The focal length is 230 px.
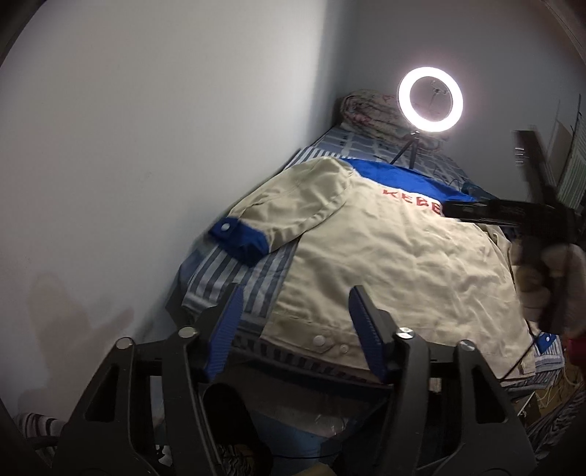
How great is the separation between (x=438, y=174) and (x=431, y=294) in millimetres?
963

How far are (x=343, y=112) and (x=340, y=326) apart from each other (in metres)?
1.397

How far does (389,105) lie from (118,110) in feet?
4.823

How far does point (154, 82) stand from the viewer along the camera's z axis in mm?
176

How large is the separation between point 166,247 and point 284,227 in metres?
0.215

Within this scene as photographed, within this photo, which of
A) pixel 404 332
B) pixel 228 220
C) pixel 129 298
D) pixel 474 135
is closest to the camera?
pixel 404 332

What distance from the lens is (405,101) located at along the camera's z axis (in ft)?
2.288

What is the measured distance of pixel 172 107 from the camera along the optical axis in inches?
8.75

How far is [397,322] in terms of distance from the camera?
0.302 m

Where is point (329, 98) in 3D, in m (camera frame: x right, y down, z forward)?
(0.208, -0.742, 1.079)

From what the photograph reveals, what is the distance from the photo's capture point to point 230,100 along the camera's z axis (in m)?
0.334

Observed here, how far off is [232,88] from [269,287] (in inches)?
13.28

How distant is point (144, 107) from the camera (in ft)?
0.596

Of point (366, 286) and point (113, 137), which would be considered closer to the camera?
point (113, 137)

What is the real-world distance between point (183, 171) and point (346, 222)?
13.39 inches

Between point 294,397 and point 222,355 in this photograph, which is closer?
point 222,355

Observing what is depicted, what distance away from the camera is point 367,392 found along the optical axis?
1.551 feet

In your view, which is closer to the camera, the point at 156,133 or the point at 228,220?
the point at 156,133

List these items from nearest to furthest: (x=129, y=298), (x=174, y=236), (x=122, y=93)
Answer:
(x=122, y=93) → (x=129, y=298) → (x=174, y=236)

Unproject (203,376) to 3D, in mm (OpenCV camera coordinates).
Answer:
(-31, 50, 64)

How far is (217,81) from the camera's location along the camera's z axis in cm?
27.7

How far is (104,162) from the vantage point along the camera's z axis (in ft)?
0.528

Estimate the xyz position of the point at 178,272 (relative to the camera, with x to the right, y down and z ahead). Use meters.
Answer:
(-0.194, 0.068, 0.350)
